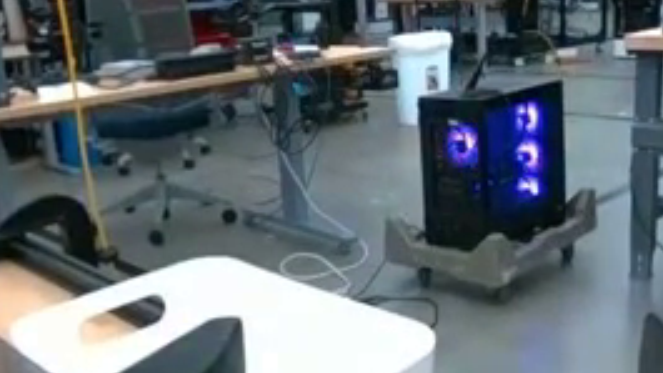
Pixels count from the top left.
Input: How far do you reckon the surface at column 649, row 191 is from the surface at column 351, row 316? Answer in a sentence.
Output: As the crow flies, the surface at column 649, row 191 to the surface at column 351, row 316 is 2.28 metres.
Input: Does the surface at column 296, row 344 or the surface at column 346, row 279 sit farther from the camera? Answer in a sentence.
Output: Comparing how far the surface at column 296, row 344 and the surface at column 346, row 279 are from the camera, the farther is the surface at column 346, row 279.
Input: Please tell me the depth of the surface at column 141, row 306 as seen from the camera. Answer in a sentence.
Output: Judging by eye, the surface at column 141, row 306 is 0.46 metres from the camera.
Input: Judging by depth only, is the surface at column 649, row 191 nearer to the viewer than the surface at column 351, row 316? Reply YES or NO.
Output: NO
